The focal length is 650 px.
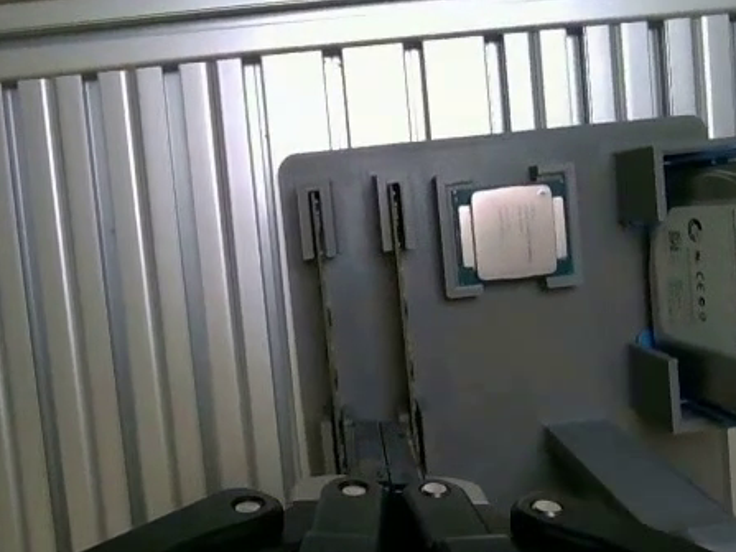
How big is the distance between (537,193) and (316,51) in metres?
0.13

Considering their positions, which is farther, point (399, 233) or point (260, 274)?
point (260, 274)

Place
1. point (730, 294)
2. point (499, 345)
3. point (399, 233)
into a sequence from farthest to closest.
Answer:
point (499, 345) > point (399, 233) > point (730, 294)

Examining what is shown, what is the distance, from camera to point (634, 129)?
318 millimetres

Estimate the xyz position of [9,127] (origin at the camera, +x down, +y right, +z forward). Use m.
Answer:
(-0.074, -0.180, 0.310)

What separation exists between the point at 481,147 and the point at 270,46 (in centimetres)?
11.4

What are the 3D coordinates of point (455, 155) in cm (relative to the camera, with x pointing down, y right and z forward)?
(-5.8, 4.1, 31.3)

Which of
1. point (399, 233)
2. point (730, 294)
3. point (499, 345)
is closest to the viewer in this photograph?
point (730, 294)

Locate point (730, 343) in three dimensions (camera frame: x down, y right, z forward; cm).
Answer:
(2.6, 14.1, 26.2)

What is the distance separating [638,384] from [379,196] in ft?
0.50

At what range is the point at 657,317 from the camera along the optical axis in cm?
31.3

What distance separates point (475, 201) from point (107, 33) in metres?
0.20

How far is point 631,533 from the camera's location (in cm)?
9.8

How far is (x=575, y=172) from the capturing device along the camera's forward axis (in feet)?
1.00

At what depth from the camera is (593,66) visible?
12.67 inches

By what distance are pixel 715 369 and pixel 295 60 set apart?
0.23 meters

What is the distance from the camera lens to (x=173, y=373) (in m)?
0.32

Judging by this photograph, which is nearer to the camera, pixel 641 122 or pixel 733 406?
pixel 733 406

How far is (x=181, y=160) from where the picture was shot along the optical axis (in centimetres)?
31.8

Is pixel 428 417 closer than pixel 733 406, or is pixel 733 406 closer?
pixel 733 406

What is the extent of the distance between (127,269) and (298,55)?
13.6 cm

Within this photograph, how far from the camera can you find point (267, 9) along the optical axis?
31.2 cm

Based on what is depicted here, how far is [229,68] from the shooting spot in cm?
31.2
